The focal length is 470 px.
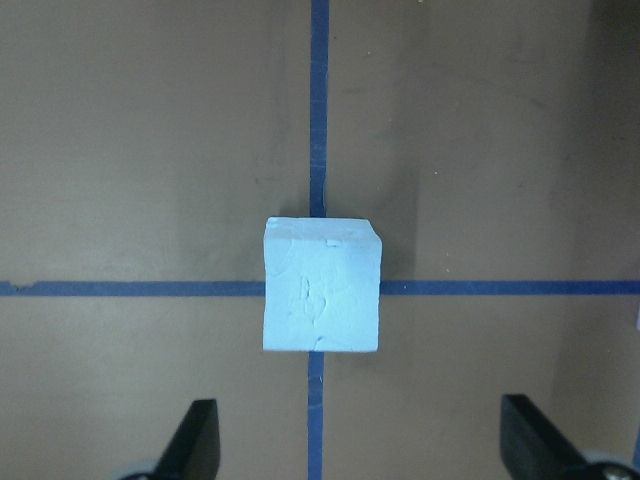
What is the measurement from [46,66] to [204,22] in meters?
0.091

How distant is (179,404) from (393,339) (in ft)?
0.486

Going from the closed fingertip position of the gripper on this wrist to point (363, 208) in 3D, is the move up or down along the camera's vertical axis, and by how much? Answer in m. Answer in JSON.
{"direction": "up", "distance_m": 0.077}

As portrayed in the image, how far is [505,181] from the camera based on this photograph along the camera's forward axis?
0.281 metres

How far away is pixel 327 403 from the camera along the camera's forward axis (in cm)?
31.4

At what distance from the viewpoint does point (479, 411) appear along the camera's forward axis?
1.049 feet

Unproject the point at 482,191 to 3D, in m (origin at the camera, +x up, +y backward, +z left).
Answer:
(0.029, -0.282, -0.097)

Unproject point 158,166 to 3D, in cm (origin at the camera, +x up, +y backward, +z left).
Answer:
(4.3, -27.1, 9.5)

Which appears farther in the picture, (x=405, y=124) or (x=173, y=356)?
(x=173, y=356)

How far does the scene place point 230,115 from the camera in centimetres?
26.5

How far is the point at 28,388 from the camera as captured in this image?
0.991 feet

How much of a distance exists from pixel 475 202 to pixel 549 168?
0.158 feet

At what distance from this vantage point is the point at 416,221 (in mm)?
285

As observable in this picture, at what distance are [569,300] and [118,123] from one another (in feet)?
0.979

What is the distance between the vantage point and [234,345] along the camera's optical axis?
30.1cm

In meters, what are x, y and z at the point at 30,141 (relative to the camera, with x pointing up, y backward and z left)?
(0.056, -0.264, 0.166)

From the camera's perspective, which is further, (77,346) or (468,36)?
(77,346)

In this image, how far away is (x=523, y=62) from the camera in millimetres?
264

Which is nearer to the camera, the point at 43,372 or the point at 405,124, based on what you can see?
the point at 405,124

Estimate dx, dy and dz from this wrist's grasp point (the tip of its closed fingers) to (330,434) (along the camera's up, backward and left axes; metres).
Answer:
(-0.076, -0.160, 0.006)

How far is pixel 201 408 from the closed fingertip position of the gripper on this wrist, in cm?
5.3

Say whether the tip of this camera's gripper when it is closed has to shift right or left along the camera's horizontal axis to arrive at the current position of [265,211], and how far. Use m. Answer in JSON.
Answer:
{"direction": "left", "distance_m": 0.046}

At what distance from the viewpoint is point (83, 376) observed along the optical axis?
0.301 m

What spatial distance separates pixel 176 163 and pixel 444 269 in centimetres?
17.5

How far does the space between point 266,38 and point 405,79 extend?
81mm
